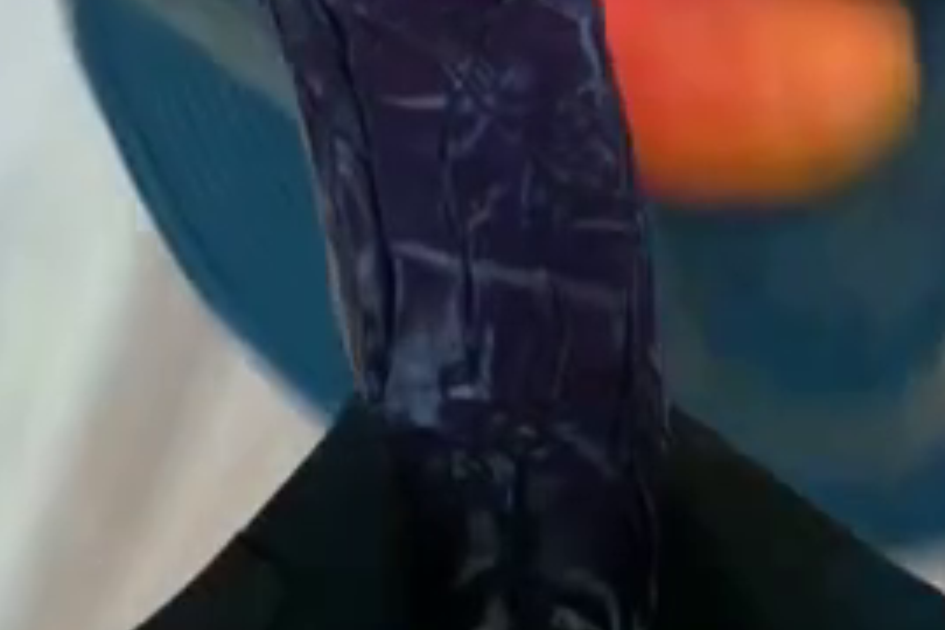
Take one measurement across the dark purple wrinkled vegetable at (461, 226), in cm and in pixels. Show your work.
Physical span ~ 2.3 cm
Edge pixels: (335, 255), (632, 188)
Span in pixels = sqrt((632 - 335)**2 + (255 - 188)**2) = 304 px
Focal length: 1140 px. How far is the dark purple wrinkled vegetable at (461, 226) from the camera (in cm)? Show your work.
Distance = focal length * physical span / span in pixels = 1140 * 2.3 / 304 = 8.6 cm
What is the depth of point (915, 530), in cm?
29.3
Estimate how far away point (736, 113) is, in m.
0.261
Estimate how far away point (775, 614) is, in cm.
6.5
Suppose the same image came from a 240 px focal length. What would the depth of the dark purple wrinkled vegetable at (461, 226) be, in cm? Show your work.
Distance = focal length * physical span / span in pixels = 240 * 2.3 / 304 = 1.8 cm
